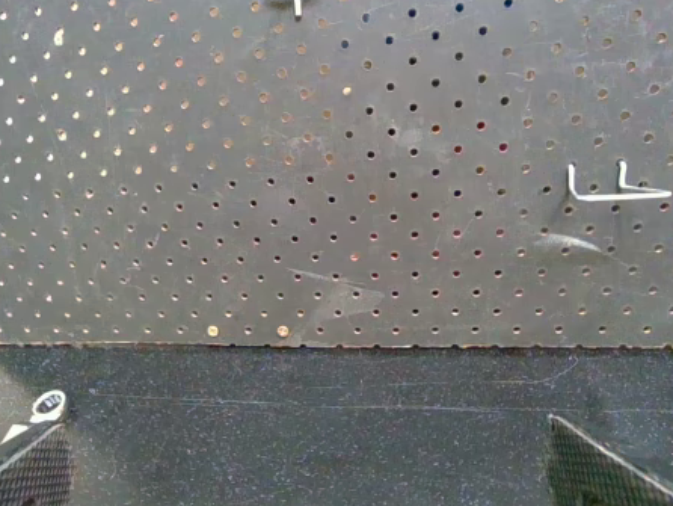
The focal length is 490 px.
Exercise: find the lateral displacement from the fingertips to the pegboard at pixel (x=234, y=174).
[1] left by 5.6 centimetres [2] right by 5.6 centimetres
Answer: [1] left by 5.6 centimetres
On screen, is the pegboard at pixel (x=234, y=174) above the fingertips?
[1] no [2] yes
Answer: [2] yes
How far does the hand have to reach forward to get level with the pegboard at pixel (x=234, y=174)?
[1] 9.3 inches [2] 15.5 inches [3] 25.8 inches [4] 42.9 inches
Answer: [1] 9.3 inches
